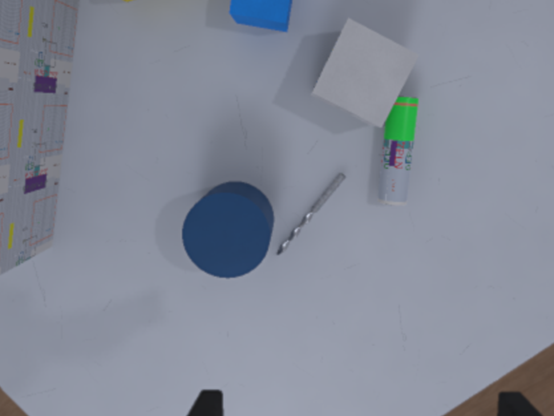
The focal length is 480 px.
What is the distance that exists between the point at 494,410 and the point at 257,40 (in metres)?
1.214

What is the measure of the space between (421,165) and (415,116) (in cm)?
3.6

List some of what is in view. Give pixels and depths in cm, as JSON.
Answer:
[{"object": "cylinder", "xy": [229, 230], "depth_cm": 27.1}, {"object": "battery", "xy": [397, 152], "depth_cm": 28.3}, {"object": "block", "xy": [364, 73], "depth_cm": 25.2}]

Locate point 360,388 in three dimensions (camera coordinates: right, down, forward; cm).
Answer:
(5.9, 12.8, 33.5)

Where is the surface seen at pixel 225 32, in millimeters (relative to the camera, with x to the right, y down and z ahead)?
(-31, -106, 291)

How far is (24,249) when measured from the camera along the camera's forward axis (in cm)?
28.8

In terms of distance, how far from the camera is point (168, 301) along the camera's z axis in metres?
0.328

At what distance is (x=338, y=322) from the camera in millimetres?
326

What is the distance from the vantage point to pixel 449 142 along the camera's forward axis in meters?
0.298

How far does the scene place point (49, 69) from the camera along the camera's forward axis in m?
0.274

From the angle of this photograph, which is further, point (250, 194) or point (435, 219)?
point (435, 219)

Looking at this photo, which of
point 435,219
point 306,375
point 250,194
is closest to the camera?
point 250,194

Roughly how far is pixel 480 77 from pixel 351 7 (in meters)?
0.090

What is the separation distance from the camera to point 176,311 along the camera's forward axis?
0.329 meters

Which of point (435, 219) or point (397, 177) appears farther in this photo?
point (435, 219)

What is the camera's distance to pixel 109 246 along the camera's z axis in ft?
1.056

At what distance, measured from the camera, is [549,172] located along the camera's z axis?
0.299m
